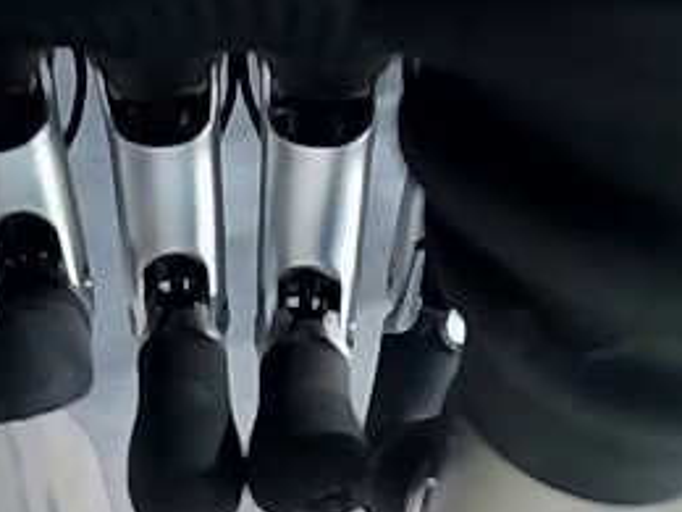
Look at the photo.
Operator: What's the depth of pixel column 439, row 473 in this frame?
Robot: 10.5 cm.
Operator: Work out how far pixel column 649, row 413 is from the camera's viewpoint.
Robot: 7.1 cm.
Operator: Less than 20 cm between the lens and pixel column 473, row 460? (Y/N)
Robot: Y.
Operator: Check the photo: how much farther is pixel column 287, row 195 than pixel column 536, row 122?
Robot: 7.4 cm.
Operator: pixel column 292, row 206 further than 20 cm from cam
(Y/N)
Robot: N.
